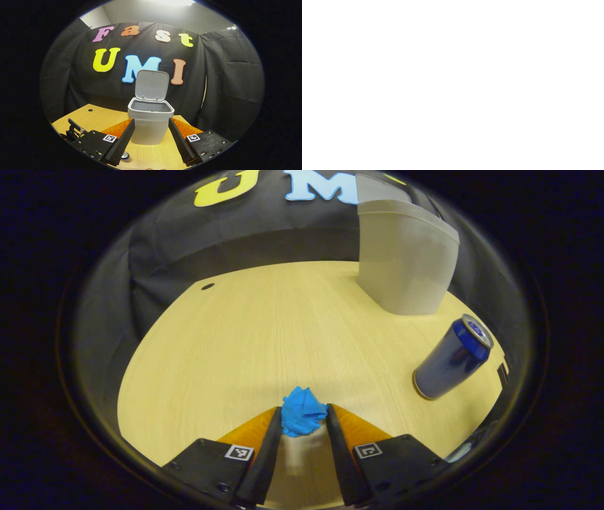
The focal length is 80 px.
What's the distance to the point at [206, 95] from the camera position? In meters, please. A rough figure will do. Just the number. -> 0.66
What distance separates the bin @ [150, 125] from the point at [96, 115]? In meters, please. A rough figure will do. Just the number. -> 0.57
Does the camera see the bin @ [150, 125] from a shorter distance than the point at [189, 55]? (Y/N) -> Y
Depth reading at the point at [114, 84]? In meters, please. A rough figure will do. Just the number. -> 0.67
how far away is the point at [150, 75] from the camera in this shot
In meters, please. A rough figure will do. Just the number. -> 0.42
